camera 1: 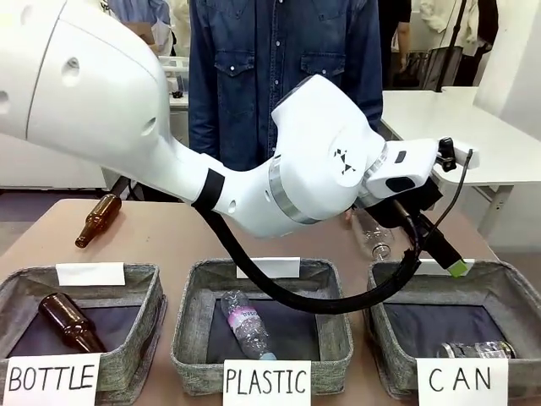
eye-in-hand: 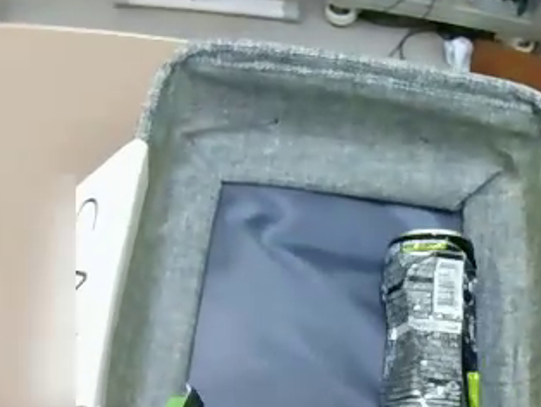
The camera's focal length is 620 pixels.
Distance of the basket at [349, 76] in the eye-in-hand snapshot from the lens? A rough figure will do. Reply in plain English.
Estimated at 0.33 meters.

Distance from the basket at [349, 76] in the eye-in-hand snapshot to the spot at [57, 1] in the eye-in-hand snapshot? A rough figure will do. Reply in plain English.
1.55 meters

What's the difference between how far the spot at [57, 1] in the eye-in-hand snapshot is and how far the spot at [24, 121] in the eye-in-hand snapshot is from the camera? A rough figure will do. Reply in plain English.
1.22 meters behind.

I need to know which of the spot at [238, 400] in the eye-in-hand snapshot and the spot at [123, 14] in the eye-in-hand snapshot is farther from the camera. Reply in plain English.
The spot at [123, 14] in the eye-in-hand snapshot is the more distant one.

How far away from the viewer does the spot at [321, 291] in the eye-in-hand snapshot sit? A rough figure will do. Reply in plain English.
Approximately 0.36 meters.

